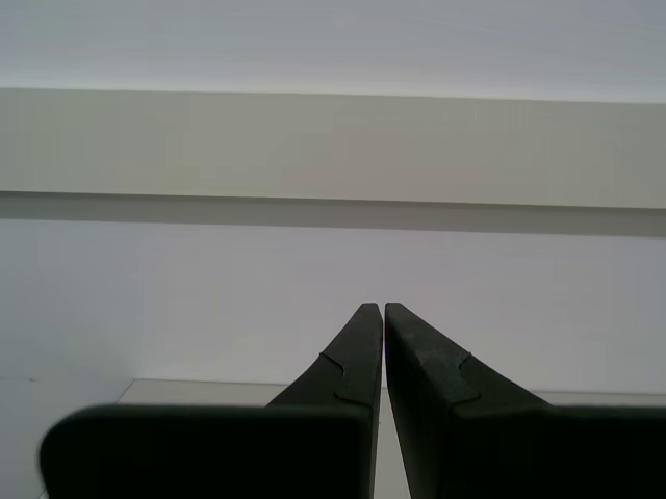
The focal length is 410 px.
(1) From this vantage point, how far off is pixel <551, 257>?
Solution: About 0.544 m.
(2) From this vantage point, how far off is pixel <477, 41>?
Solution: About 0.457 m.
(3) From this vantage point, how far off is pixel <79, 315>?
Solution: About 0.577 m.
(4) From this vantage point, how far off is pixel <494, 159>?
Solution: About 0.478 m.
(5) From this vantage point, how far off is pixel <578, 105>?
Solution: About 0.455 m.
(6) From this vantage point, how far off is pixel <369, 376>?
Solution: About 0.065 m.
